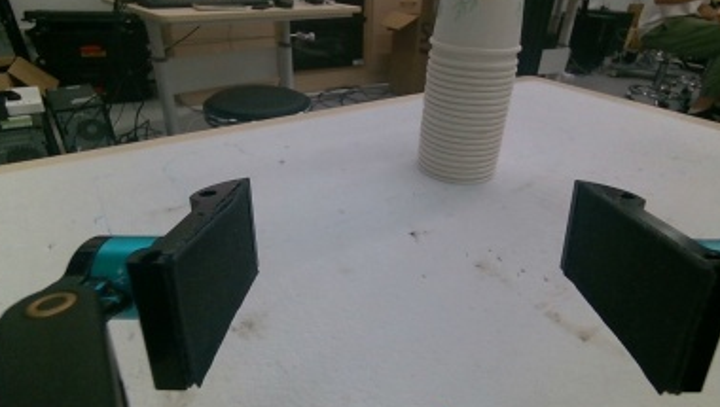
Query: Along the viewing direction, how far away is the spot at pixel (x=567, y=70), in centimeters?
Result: roughly 344.4 centimeters
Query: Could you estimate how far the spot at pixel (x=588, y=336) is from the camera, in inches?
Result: roughly 8.2 inches
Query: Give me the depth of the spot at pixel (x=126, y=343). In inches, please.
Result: roughly 7.8 inches
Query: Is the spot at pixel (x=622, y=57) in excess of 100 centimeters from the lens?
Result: yes
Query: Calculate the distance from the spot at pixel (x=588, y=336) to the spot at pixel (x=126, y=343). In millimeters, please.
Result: roughly 229 millimeters
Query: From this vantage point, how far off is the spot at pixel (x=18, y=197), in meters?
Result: roughly 0.310 meters
